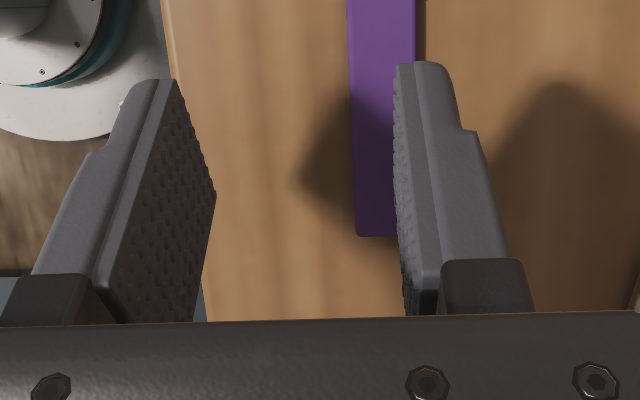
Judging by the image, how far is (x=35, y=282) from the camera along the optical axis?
3.26 inches

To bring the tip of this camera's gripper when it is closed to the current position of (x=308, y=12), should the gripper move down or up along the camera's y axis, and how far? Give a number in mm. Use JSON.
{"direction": "up", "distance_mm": 37}

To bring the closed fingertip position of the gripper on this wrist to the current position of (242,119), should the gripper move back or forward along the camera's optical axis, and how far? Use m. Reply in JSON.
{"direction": "forward", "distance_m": 0.035}

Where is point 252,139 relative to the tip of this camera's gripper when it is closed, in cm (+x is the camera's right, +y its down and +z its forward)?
(-1.5, -0.3, 3.7)

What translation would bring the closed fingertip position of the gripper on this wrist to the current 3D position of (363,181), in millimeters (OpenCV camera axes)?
(18, 9, 35)

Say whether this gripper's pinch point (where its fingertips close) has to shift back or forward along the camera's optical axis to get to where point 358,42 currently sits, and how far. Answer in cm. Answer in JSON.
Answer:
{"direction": "forward", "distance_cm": 2.2}

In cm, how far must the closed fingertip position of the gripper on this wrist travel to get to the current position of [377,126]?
3.7

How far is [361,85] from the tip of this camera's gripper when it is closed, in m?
0.035

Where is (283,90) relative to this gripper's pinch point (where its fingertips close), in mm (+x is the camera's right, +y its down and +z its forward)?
(-5, -17, 32)

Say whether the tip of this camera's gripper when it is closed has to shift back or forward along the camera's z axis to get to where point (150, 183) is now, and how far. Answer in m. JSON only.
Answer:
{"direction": "back", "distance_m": 0.029}

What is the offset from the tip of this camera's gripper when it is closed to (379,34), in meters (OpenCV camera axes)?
(0.022, -0.030, 0.020)

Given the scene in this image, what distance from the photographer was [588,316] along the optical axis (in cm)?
6.5

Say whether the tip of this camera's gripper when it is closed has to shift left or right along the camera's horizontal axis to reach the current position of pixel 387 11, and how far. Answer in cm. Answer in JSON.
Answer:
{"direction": "right", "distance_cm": 2.3}

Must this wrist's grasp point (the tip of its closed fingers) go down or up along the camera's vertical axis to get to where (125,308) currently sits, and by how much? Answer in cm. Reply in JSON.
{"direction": "down", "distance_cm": 3.2}

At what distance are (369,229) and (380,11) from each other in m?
0.063

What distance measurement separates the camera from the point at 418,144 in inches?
3.84

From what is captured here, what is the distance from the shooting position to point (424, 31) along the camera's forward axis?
15.3 centimetres

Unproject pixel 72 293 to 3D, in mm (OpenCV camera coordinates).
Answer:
(-36, 13, 81)
